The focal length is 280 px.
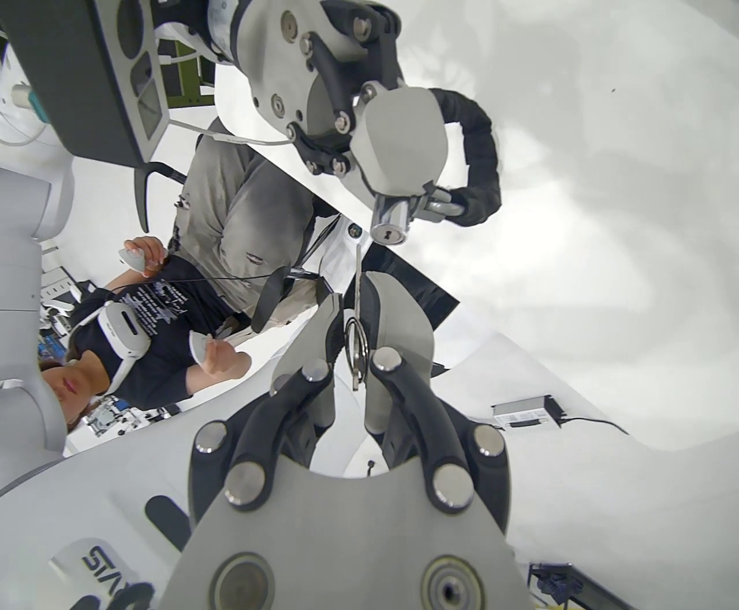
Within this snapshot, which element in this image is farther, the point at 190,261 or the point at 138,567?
the point at 190,261

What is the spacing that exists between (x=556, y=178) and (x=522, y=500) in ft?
7.00

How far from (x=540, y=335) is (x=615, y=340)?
0.09 metres

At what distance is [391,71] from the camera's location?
125 millimetres

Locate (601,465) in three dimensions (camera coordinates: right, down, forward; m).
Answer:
(1.167, 0.807, 1.225)

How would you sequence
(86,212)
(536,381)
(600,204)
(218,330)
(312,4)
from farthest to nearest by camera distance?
(86,212) → (536,381) → (218,330) → (600,204) → (312,4)

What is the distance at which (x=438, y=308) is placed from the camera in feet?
2.85

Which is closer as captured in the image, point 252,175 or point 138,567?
point 138,567

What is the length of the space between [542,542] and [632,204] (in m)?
2.57

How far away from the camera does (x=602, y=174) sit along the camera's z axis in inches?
10.91

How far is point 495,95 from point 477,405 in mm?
1465

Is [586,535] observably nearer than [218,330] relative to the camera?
No

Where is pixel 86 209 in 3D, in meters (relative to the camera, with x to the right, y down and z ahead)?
(-3.002, -0.973, 2.802)

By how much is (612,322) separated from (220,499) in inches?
18.24

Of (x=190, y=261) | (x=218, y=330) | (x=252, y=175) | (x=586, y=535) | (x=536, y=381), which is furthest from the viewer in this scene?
(x=586, y=535)

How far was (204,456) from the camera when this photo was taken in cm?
6.6

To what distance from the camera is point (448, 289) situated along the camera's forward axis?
0.45 meters

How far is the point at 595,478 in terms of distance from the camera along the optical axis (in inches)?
50.47

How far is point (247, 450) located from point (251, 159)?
2.606ft

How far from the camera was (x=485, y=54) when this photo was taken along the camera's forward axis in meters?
0.28

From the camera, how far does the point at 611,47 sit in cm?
22.1

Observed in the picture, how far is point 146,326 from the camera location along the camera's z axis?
71.3 centimetres

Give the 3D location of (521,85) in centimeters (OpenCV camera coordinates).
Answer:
(17.3, -22.9, 27.5)
